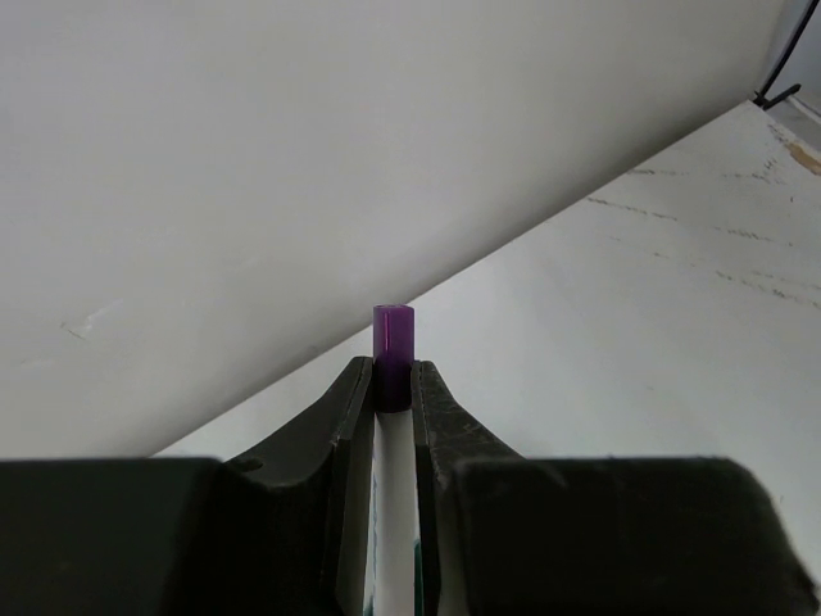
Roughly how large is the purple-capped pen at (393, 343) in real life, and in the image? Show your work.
True size ≈ 2.8 cm
Edge pixels: (393, 306), (393, 411)
Size in the image = 411 - 306 = 105 px
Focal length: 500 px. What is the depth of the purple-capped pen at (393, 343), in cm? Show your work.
Distance from the camera = focal length × true size / size in the image = 500 × 2.8 / 105 = 13.3 cm
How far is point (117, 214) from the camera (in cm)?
22.0
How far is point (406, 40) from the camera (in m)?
0.220
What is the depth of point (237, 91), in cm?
20.4
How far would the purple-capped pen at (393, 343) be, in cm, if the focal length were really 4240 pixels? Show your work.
Distance from the camera = focal length × true size / size in the image = 4240 × 2.8 / 105 = 113.1 cm
